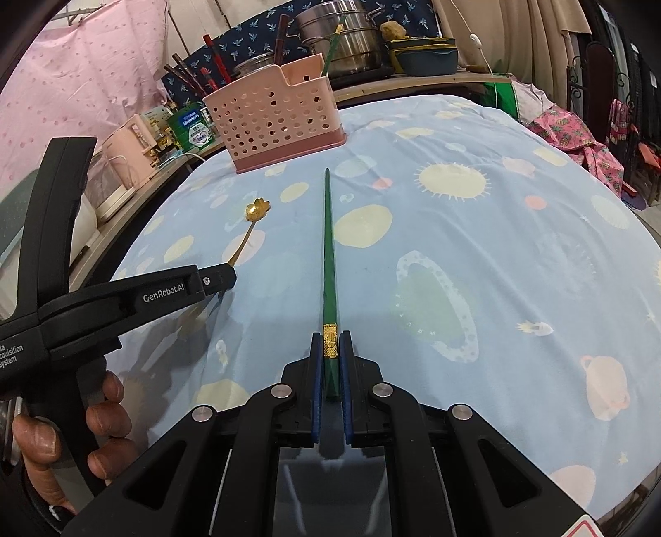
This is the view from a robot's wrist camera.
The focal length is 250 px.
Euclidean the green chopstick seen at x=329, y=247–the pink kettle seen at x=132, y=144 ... 89.2 centimeters
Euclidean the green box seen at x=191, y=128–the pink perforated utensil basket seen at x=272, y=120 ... 62.5 centimeters
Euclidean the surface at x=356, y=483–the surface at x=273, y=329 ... 9.7 centimeters
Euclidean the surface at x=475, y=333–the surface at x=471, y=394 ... 3.1 centimeters
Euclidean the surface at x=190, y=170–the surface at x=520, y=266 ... 92.5 centimeters
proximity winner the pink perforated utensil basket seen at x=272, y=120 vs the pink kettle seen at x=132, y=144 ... The pink perforated utensil basket
